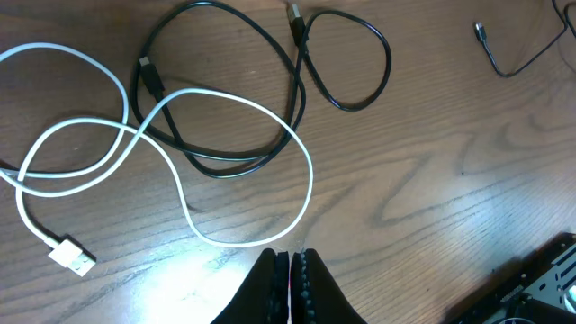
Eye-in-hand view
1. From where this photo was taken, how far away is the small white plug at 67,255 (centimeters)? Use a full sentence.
Relative to the camera, the small white plug at 67,255 sits at a depth of 19.8 centimeters.
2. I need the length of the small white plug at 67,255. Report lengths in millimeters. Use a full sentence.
The length of the small white plug at 67,255 is about 25 millimeters.
